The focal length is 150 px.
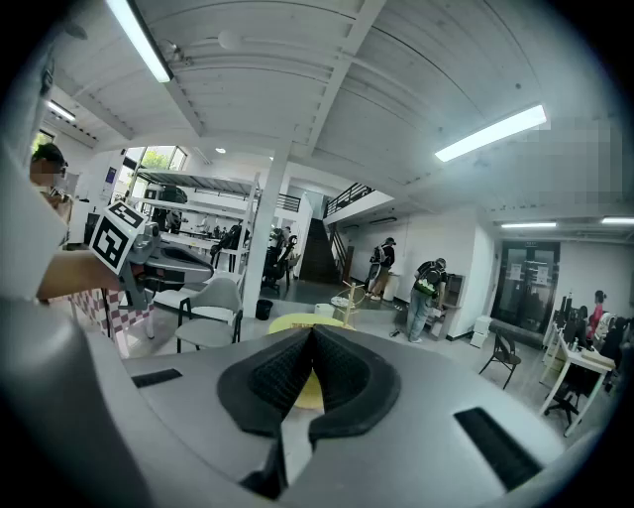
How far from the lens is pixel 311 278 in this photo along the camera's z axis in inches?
175.02

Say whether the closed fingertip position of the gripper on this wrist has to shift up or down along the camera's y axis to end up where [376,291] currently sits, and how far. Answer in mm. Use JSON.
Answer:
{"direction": "down", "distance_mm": 1047}

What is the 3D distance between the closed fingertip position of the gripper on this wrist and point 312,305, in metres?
2.527

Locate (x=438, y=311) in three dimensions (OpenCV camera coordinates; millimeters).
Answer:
(2221, 1084, 2157)

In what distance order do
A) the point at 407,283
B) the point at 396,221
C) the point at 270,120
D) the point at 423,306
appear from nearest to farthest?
the point at 270,120, the point at 423,306, the point at 407,283, the point at 396,221

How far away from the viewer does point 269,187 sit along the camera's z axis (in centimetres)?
212.0

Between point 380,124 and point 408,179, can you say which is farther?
point 408,179

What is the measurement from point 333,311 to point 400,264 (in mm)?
2764

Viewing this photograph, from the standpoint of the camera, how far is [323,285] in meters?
4.065

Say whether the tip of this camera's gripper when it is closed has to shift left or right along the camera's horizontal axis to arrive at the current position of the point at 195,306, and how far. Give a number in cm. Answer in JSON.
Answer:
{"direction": "left", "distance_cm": 103.0}

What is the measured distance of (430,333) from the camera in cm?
240.2

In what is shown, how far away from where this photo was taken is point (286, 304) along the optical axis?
2.371 m

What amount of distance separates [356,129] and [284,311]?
2900 millimetres

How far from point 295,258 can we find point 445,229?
3.407 metres

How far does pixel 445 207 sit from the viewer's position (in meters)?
2.743

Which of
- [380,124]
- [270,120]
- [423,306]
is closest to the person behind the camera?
[380,124]

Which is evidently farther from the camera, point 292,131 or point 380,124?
point 292,131

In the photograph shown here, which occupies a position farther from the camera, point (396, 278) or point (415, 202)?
point (396, 278)

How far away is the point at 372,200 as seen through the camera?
3.656 m

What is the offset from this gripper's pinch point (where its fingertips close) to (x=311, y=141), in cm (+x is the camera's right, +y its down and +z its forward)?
(-5.3, -158.7, 170.6)

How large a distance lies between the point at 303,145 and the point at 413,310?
10.877 ft

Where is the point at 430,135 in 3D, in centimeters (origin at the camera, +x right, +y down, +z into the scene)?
(140.1, -141.7, 128.0)

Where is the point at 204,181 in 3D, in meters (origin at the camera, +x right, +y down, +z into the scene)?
(-1.484, -0.937, 1.615)

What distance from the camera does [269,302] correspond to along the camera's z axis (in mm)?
2265

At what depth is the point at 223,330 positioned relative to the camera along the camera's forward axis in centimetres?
100.2

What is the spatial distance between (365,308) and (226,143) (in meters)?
3.909

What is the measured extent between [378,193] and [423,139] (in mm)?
2035
